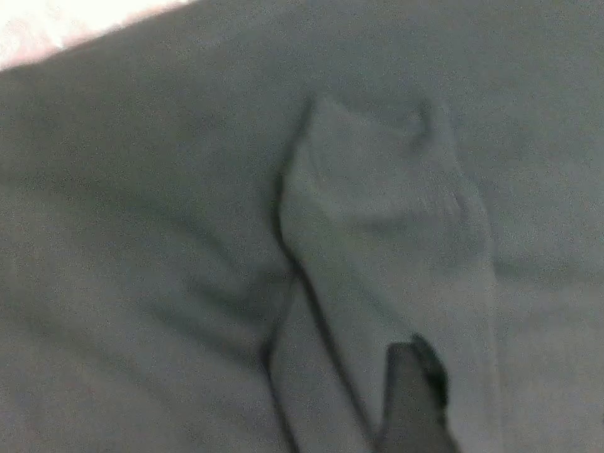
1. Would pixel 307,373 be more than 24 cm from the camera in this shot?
Yes.
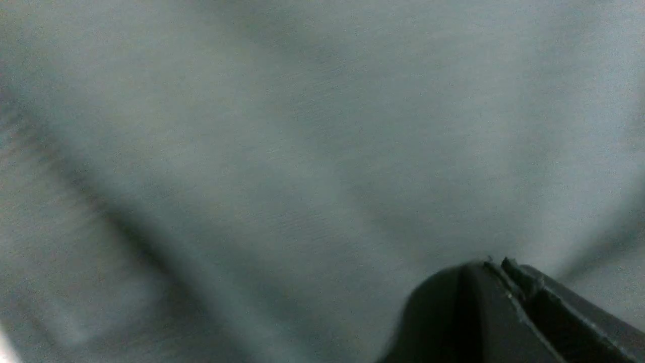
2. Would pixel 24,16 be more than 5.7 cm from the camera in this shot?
Yes.
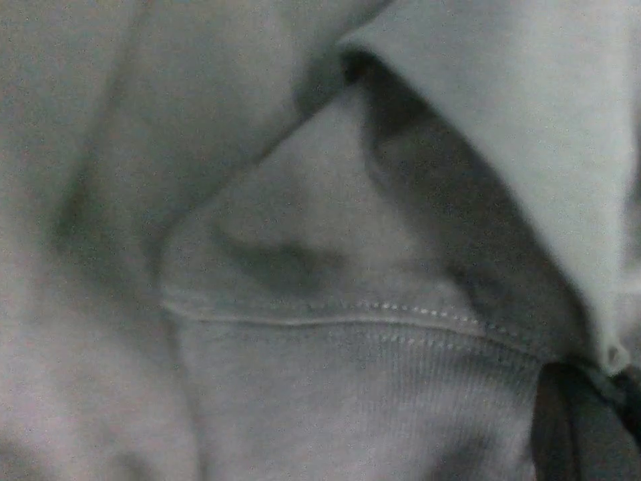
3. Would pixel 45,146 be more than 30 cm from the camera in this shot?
No.
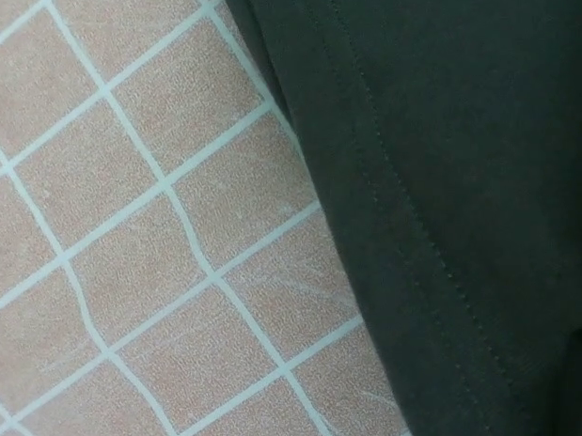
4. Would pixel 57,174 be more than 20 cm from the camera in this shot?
Yes.
